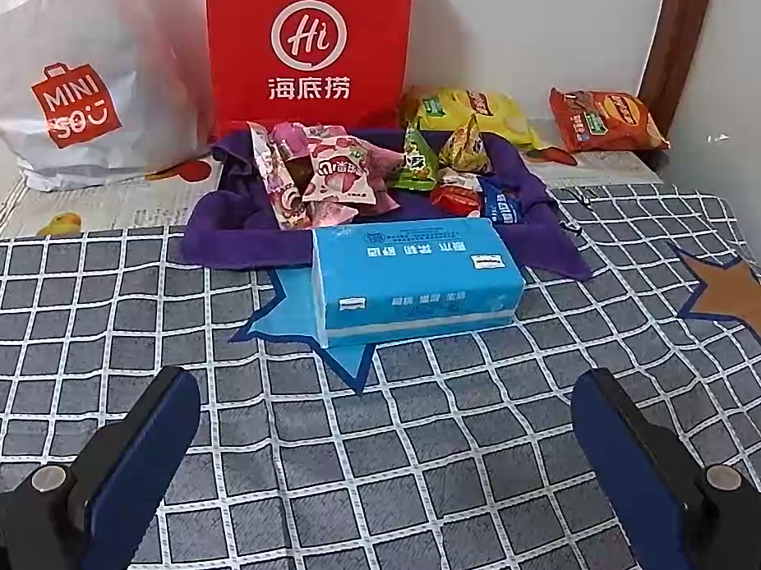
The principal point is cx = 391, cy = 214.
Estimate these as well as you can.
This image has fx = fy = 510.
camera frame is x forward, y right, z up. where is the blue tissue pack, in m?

(0.369, 0.018, -0.032)

